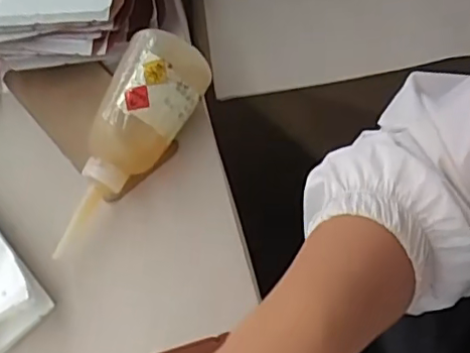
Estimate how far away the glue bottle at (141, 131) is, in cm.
43.1
